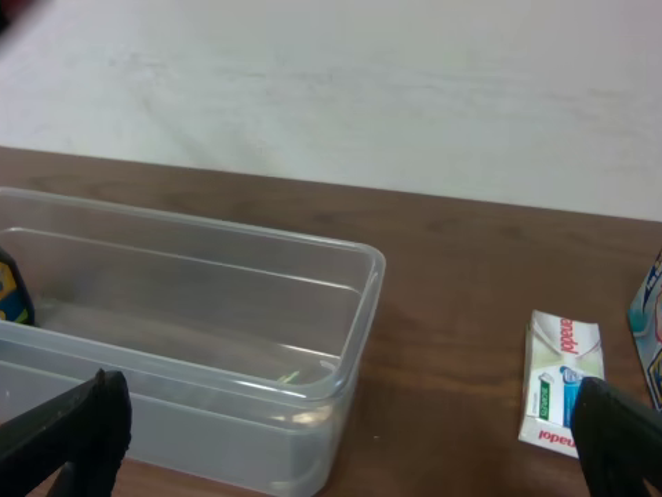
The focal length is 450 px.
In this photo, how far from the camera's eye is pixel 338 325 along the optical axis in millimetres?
330

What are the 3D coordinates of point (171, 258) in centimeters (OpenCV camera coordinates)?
(-11.9, 0.8, 34.0)

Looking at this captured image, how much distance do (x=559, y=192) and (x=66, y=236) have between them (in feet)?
1.813

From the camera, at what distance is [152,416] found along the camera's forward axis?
0.768ft

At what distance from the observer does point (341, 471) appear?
26.3cm

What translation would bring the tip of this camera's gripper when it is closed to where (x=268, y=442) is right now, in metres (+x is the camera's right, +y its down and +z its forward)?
(-0.034, 0.060, 0.124)

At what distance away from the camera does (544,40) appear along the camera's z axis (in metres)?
0.490

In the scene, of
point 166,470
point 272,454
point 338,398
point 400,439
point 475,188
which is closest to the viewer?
point 338,398

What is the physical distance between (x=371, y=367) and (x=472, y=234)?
0.252 meters

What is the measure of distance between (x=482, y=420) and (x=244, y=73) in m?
0.497

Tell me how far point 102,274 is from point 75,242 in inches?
1.25

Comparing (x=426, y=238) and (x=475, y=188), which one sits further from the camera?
(x=475, y=188)

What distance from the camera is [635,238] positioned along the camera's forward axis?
524mm

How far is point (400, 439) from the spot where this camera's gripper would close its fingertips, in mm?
211

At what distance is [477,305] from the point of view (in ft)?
1.318

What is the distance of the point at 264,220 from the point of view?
534 millimetres

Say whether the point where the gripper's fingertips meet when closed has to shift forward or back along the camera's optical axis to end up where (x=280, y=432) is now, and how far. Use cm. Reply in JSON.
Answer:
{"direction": "forward", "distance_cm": 11.6}

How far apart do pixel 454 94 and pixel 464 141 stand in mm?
61

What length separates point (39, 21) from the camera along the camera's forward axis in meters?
0.615

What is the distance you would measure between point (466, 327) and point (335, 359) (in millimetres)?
119

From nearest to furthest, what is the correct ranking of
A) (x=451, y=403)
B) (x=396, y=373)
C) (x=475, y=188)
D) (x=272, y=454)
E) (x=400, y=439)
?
1. (x=272, y=454)
2. (x=400, y=439)
3. (x=451, y=403)
4. (x=396, y=373)
5. (x=475, y=188)

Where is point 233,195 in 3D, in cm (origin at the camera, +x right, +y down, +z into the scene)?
(-12.6, -6.9, 58.9)

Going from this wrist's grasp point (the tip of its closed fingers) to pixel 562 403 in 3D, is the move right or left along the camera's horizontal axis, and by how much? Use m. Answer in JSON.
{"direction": "right", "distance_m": 0.138}

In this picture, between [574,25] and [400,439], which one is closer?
[400,439]

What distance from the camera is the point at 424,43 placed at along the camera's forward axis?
1.705ft

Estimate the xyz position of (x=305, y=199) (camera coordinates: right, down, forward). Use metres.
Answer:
(-0.032, -0.064, 0.588)

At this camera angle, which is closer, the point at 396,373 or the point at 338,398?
the point at 338,398
